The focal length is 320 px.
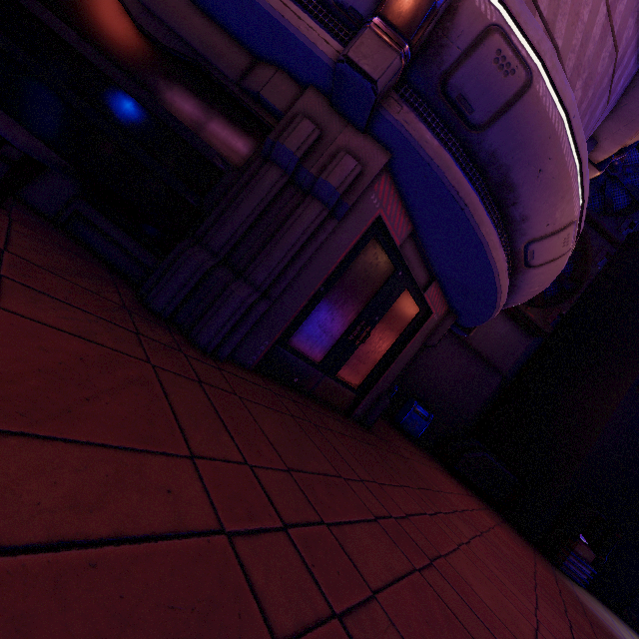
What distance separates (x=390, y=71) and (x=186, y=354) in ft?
10.3

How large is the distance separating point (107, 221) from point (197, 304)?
1458 mm

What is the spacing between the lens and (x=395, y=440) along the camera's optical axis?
26.3 ft

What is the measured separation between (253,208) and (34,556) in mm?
3225

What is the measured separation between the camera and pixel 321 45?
301 centimetres

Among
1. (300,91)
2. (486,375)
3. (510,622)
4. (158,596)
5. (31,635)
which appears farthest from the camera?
(486,375)

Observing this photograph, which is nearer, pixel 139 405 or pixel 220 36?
pixel 139 405

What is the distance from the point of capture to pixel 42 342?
1.62 m

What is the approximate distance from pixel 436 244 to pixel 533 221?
116 centimetres

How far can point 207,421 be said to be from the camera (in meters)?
2.11

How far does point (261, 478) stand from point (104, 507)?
1014 millimetres

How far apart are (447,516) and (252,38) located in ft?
21.9

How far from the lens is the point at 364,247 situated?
4.38 metres

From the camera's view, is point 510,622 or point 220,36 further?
point 220,36

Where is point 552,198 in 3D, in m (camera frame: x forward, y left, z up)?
(3.59, -2.62, 1.36)

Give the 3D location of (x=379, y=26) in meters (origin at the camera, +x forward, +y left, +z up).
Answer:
(2.78, -0.53, 2.55)

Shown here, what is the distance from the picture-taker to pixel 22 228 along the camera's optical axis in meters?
2.76

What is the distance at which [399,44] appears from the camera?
279 cm

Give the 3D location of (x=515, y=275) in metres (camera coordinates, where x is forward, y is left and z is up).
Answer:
(4.78, -2.94, 0.66)

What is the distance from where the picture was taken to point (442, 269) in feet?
16.8

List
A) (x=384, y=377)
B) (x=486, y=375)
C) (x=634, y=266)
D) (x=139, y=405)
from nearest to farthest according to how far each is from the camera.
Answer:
1. (x=139, y=405)
2. (x=384, y=377)
3. (x=486, y=375)
4. (x=634, y=266)

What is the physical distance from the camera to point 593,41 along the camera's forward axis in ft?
14.1

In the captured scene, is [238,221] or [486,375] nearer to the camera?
[238,221]
